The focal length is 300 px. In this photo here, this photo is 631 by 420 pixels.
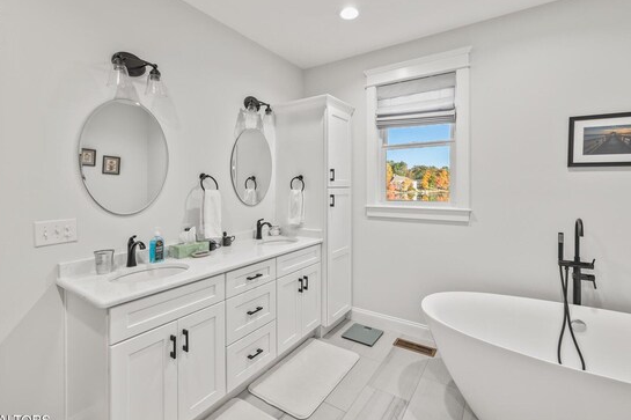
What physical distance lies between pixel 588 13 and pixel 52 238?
357 centimetres

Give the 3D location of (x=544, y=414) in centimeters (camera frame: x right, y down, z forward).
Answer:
(108, 96, 145)

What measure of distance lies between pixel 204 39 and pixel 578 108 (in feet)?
9.02

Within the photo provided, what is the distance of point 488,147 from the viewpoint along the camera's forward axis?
7.71 ft

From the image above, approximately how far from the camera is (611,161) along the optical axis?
1946 millimetres

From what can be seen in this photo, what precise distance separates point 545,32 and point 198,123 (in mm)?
2640

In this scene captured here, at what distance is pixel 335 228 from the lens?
2777mm

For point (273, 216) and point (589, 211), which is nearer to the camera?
point (589, 211)

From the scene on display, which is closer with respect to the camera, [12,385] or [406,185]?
[12,385]

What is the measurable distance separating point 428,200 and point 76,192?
2.60 metres

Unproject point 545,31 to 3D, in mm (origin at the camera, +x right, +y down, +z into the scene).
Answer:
(1679, -1302, 2096)

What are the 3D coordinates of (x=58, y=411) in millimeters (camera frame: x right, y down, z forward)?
(-1324, 1033, 1586)

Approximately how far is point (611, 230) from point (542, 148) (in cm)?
69

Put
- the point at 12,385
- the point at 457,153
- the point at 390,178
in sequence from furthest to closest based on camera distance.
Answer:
the point at 390,178 > the point at 457,153 > the point at 12,385

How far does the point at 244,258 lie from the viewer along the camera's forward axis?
77.9 inches

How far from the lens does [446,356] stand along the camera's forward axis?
5.83 ft

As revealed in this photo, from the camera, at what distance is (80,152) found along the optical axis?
5.26 feet

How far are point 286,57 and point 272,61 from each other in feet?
0.65

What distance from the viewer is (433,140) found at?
265 centimetres

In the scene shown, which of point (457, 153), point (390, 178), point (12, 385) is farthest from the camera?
point (390, 178)

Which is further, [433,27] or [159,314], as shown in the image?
[433,27]

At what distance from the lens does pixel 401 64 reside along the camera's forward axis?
8.72ft

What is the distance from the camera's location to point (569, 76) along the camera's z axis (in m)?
2.04
